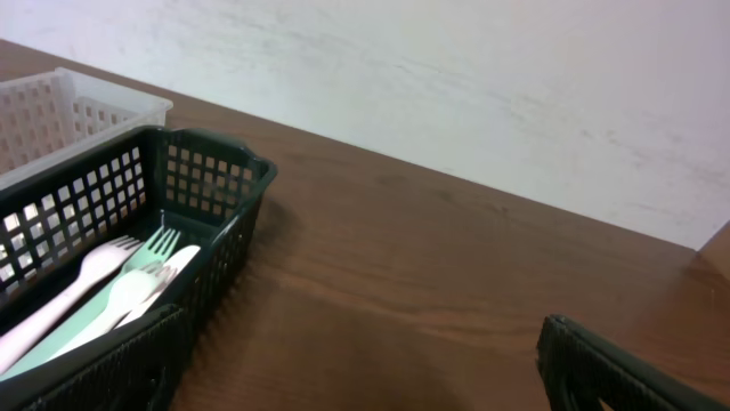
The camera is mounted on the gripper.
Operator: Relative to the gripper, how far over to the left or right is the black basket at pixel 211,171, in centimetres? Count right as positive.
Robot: -13.8
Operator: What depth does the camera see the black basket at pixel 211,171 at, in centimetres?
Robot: 33.5
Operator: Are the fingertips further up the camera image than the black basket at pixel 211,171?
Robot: no
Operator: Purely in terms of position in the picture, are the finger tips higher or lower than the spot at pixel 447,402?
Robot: higher
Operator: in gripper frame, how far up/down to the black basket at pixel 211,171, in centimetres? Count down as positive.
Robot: 4.1
